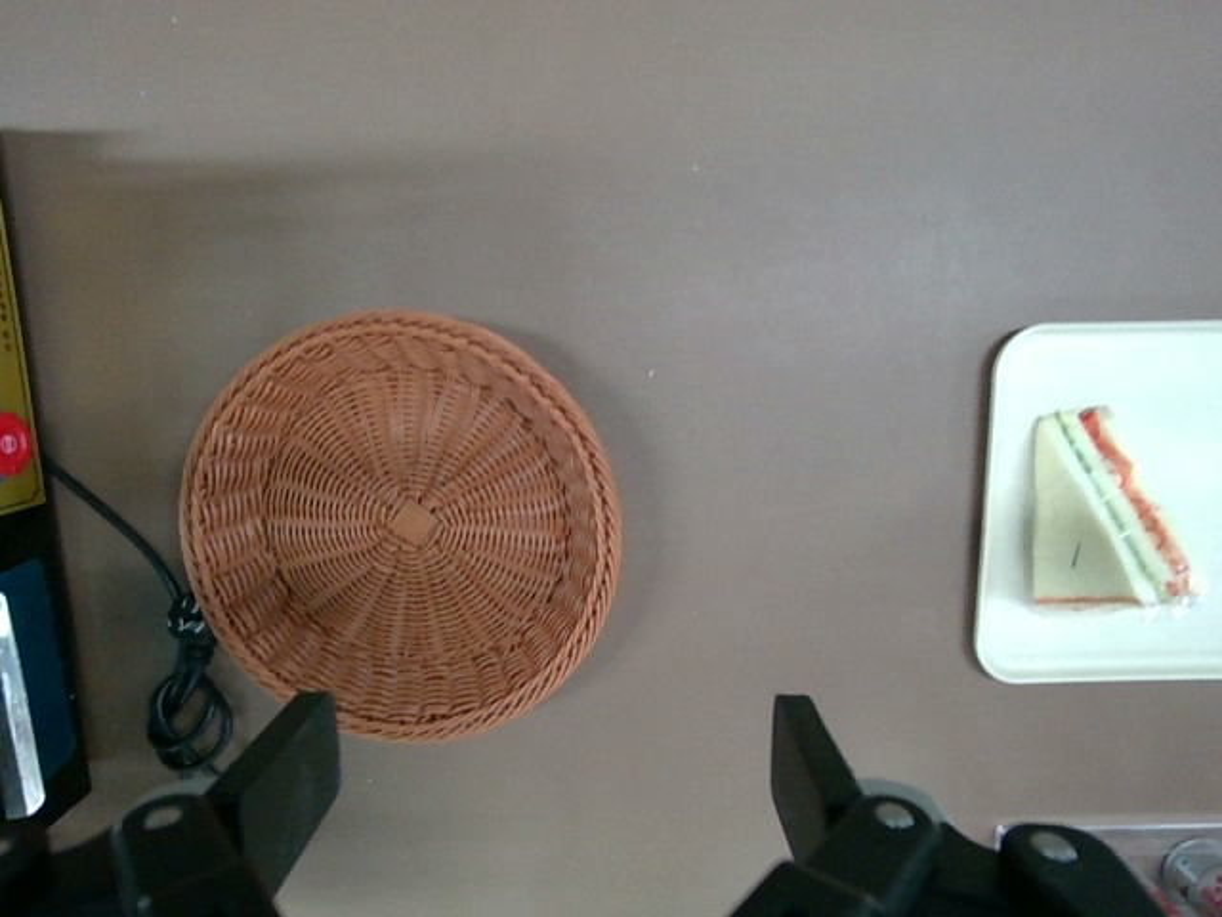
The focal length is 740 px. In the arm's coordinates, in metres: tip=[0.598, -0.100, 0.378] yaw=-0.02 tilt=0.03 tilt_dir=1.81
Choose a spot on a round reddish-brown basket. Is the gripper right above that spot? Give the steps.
Round reddish-brown basket: pixel (401, 526)
Spot straight below the gripper: (598, 482)
Error right in the image ≈ -0.142 m
Error up in the image ≈ -0.037 m
Image right, in the arm's axes = (cos(yaw), sin(yaw)) = (cos(-0.02), sin(-0.02)) = (1.000, -0.020)
Image up, in the arm's axes = (-sin(yaw), cos(yaw)) = (0.020, 1.000)
Move = error right · image right + error up · image up = -0.142 · (1.000, -0.020) + (-0.037) · (0.020, 1.000) = (-0.143, -0.034) m
New position = tip + move = (0.598, -0.100) + (-0.143, -0.034) = (0.455, -0.134) m
Length of the move = √((-0.143)² + (-0.034)²) = 0.147 m
Lined up (within 0.02 m)? 0.147 ≥ 0.02, so no
